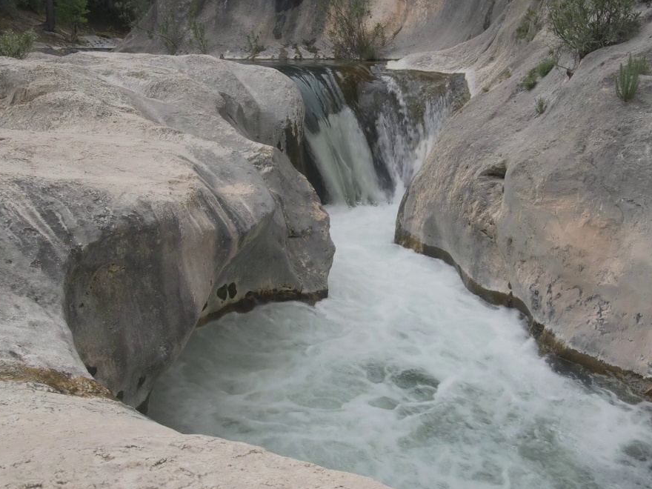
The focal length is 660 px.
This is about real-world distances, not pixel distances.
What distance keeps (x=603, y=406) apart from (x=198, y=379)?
2920mm

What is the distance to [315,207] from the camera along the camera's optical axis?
21.6ft

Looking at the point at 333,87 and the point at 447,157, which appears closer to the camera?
the point at 447,157

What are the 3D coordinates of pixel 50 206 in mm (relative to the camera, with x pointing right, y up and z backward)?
(-1372, 191, -3400)

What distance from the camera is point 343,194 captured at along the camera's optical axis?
10118 mm

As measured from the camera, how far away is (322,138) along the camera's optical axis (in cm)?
1044

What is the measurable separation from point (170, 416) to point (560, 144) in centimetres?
387

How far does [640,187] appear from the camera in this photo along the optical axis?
4884 mm

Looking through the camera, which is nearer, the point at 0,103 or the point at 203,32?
the point at 0,103

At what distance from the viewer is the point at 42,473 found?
1728mm

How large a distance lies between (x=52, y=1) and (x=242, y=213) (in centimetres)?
2430

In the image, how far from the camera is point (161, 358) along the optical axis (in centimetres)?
396

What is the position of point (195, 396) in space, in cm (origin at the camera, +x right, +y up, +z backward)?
(-89, -105, -463)

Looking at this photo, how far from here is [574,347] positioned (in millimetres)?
5061

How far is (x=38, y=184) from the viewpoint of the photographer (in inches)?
138

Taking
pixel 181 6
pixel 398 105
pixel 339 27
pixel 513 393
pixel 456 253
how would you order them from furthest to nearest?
pixel 181 6 > pixel 339 27 > pixel 398 105 > pixel 456 253 > pixel 513 393

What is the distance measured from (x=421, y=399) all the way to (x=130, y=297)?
217cm

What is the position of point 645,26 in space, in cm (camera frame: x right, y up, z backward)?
(321, 219, -633)

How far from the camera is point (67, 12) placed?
1063 inches

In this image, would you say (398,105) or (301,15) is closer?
(398,105)

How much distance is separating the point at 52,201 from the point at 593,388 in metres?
3.84

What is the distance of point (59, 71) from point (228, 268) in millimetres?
2575

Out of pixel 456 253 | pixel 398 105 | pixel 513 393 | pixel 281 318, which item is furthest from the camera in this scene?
pixel 398 105
